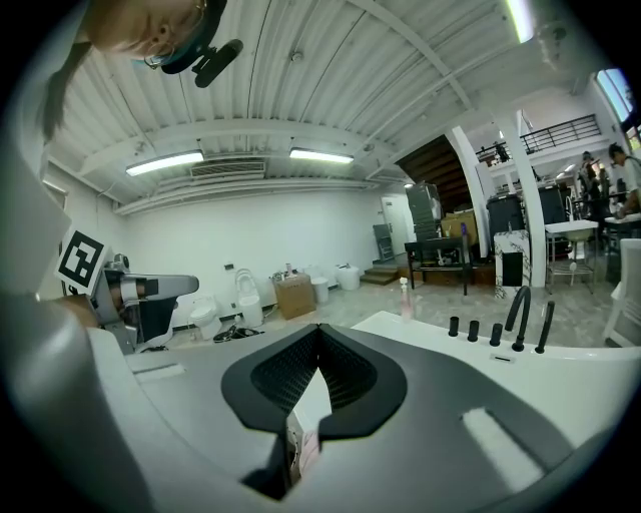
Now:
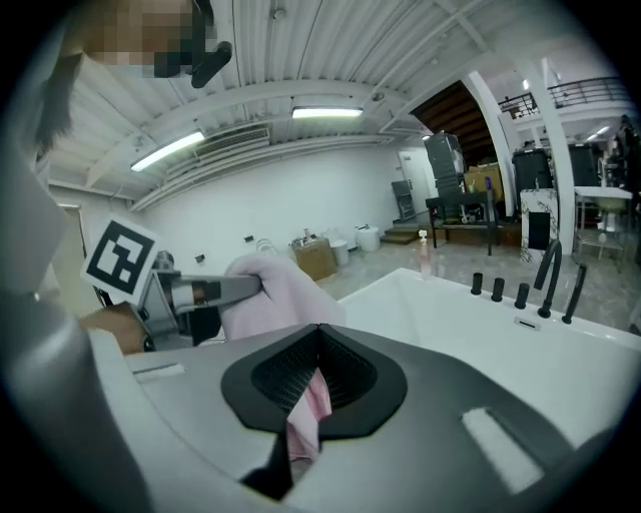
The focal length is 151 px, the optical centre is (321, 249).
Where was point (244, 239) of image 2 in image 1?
[224, 267]
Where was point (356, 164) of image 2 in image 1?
[341, 206]
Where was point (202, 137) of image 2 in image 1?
[201, 158]
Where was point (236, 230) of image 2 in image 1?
[219, 255]
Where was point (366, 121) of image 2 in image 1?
[354, 168]
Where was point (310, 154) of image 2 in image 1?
[301, 192]
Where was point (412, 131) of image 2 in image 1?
[395, 179]
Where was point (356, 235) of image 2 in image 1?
[336, 274]
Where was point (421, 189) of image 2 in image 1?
[400, 233]
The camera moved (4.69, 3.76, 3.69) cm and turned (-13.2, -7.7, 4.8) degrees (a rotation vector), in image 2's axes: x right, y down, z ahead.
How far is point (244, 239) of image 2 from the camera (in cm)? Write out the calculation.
Match in image 1: (224, 267)
Lens distortion: too large to triangulate
Depth ≈ 284.7 cm
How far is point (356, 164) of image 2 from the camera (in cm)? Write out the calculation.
Match in image 1: (341, 206)
Lens distortion: too large to triangulate
Depth ≈ 339.5 cm
